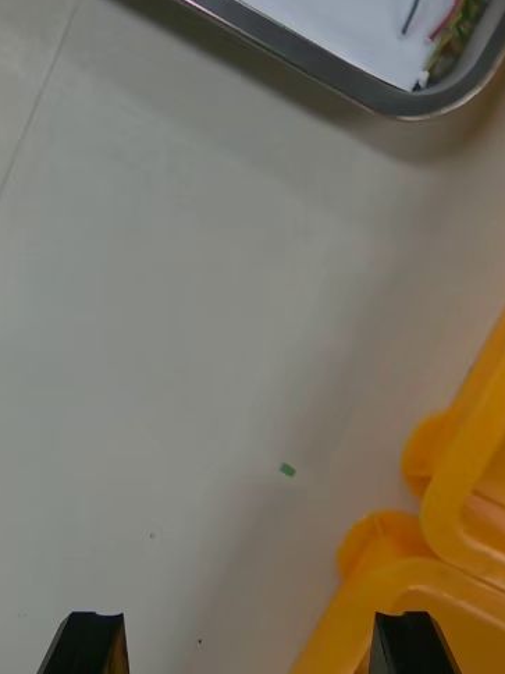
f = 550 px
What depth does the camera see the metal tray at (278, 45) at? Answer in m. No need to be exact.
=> 0.24m from the camera.
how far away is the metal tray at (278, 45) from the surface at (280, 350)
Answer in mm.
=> It's about 136mm.
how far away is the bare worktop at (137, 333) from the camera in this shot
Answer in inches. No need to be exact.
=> It's roughly 11in from the lens.
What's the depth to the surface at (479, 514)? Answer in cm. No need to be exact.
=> Maybe 26cm.
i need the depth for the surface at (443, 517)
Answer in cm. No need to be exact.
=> I'd estimate 22cm.
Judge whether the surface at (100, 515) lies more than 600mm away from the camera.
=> no
